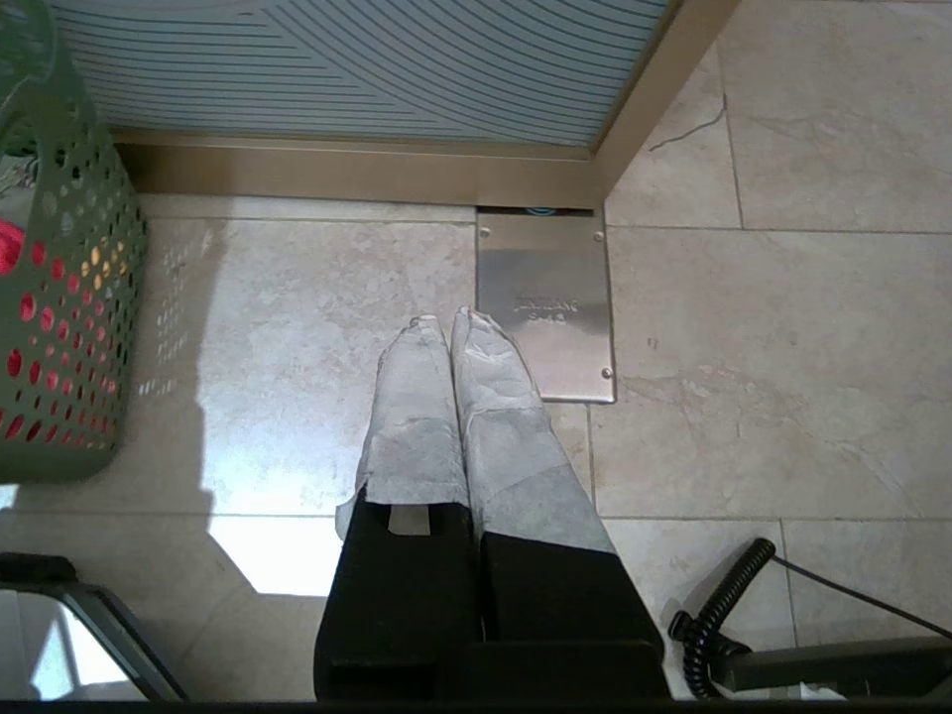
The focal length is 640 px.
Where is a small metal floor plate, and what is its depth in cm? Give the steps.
Position in the image: (547, 298)
Endpoints: (536, 208), (549, 400)
Size in pixels = sqrt((549 - 536)^2 + (400 - 208)^2) = 192 px
Actual size ≈ 22.3 cm
Distance = focal length * actual size / size in pixels = 640 * 22.3 / 192 = 74.3 cm
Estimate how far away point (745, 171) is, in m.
0.754
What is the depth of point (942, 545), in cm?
65.6
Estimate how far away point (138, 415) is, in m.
0.673
